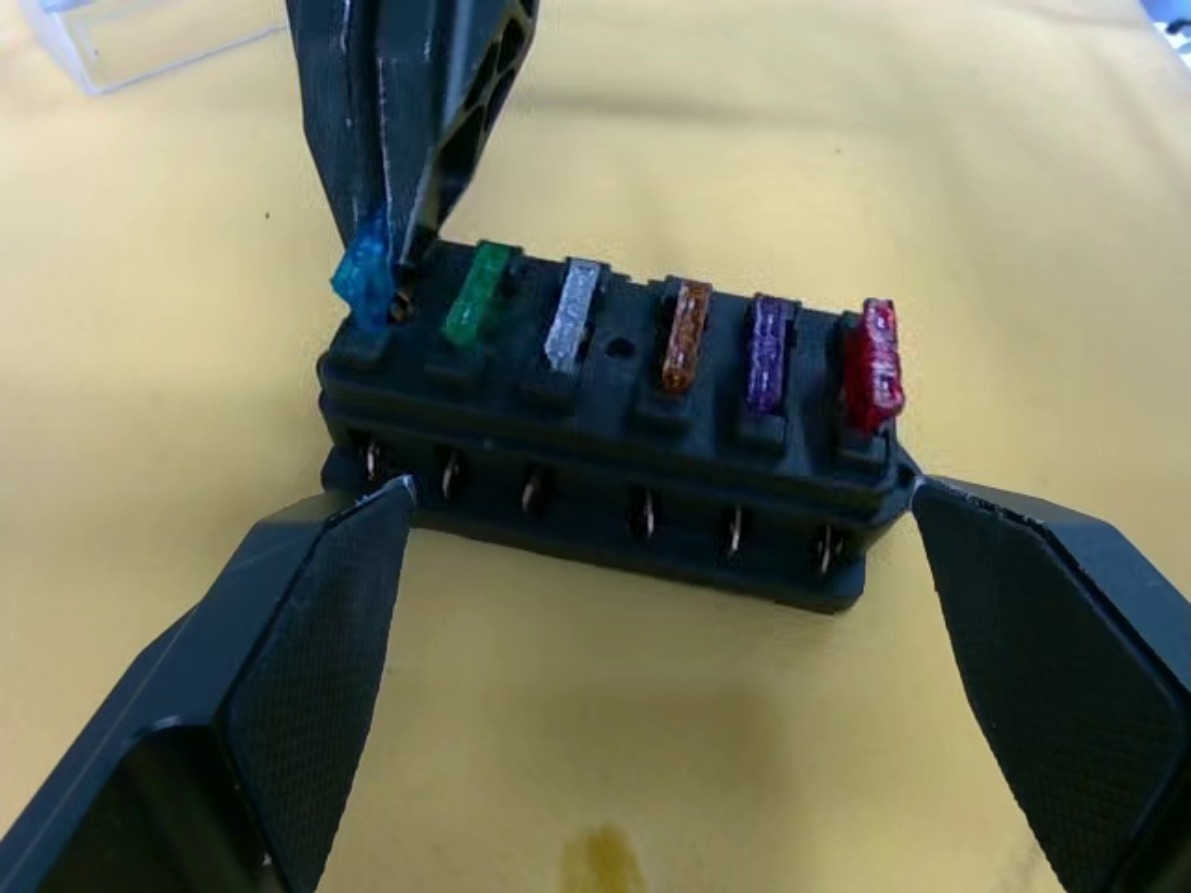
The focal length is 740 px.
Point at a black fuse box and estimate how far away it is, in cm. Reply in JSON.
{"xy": [592, 466], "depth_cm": 11.4}
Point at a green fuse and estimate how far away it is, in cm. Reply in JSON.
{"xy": [473, 307], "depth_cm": 11.2}
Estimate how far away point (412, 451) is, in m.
0.121
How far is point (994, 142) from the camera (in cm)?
20.7
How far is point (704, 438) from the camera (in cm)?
11.1
